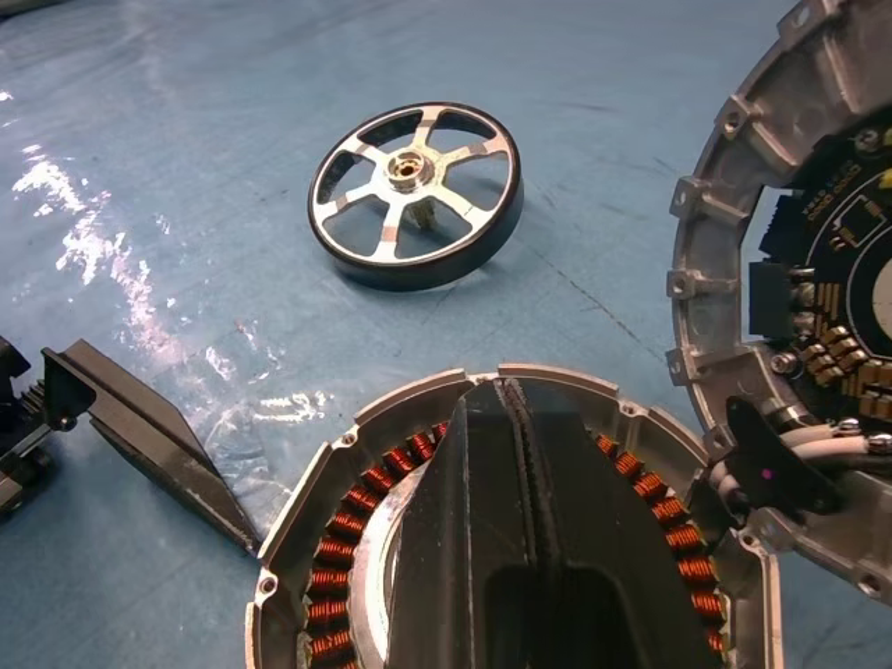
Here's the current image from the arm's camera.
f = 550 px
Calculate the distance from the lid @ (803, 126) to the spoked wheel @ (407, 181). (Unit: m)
0.136 m.

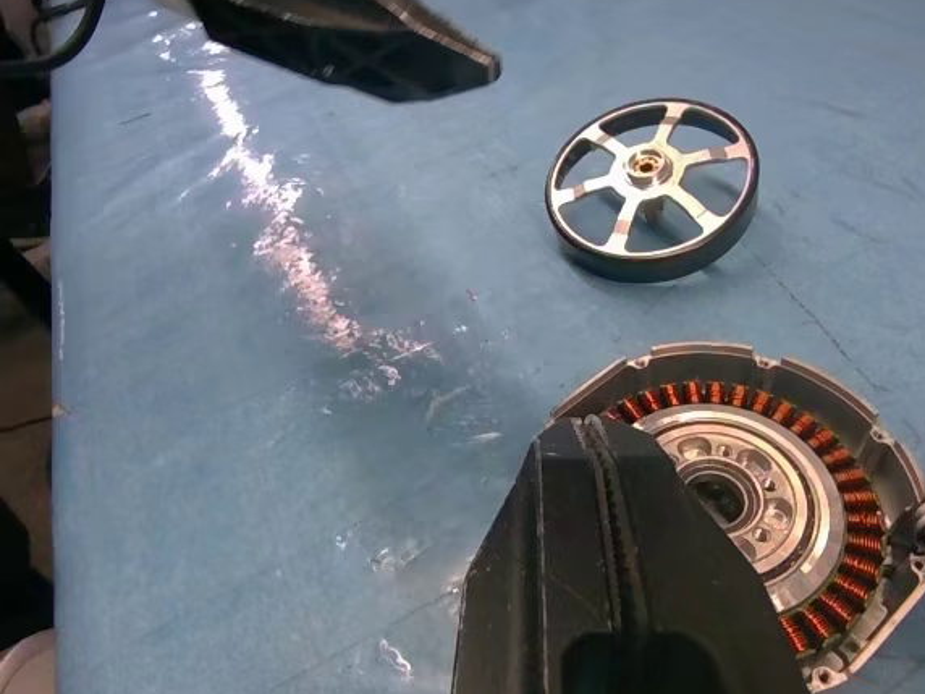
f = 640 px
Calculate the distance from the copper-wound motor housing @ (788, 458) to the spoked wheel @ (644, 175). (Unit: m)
0.129 m.

